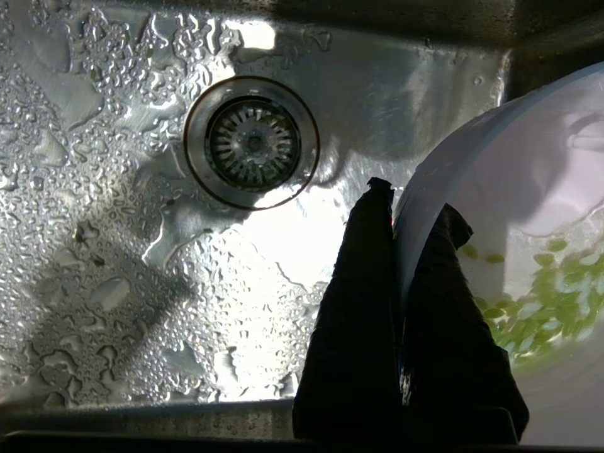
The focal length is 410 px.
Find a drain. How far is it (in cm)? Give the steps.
Position in the image: (250, 128)
Edges: (185, 143), (318, 143)
Size in the image = 318 - 185 = 133 px
Physical size ≈ 11.3 cm
Depth = focal length * physical size / size in the image = 410 * 11.3 / 133 = 34.8 cm
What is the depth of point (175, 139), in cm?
34.3
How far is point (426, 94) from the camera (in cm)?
37.5
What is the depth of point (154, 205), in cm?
35.4
